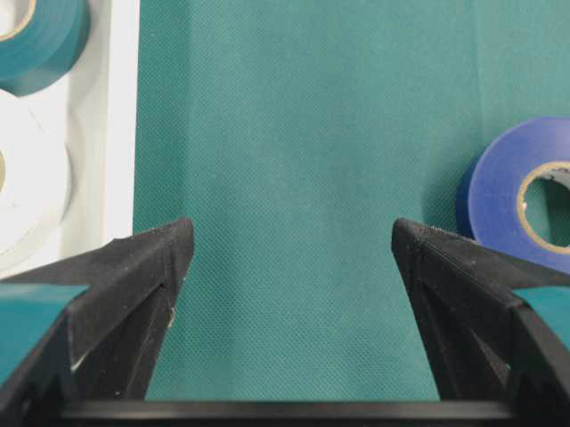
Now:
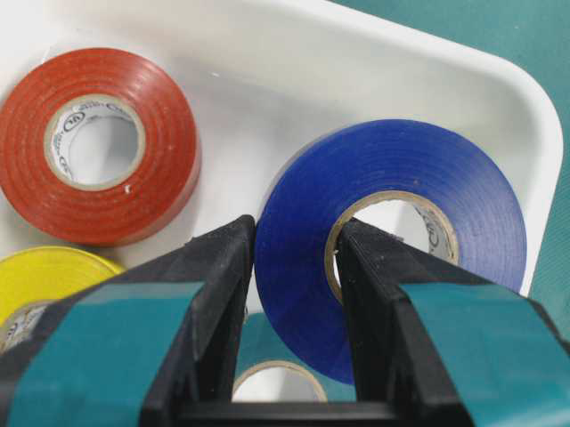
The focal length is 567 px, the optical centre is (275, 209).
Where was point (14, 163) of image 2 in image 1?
out of view
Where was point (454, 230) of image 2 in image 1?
out of view
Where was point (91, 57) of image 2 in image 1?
out of view
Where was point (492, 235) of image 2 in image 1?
out of view
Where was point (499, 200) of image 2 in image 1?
out of view
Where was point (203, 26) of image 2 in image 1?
out of view
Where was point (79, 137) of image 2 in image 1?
out of view
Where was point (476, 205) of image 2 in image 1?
out of view
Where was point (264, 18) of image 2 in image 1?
out of view
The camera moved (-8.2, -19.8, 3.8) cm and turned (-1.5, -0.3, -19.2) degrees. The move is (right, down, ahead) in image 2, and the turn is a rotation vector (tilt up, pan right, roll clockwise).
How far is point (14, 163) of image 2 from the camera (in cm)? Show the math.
In image 1: out of view, so can't triangulate
Estimated depth ≈ 20.0 cm
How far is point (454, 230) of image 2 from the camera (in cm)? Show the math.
In image 1: out of view, so can't triangulate
Estimated depth ≈ 13.7 cm
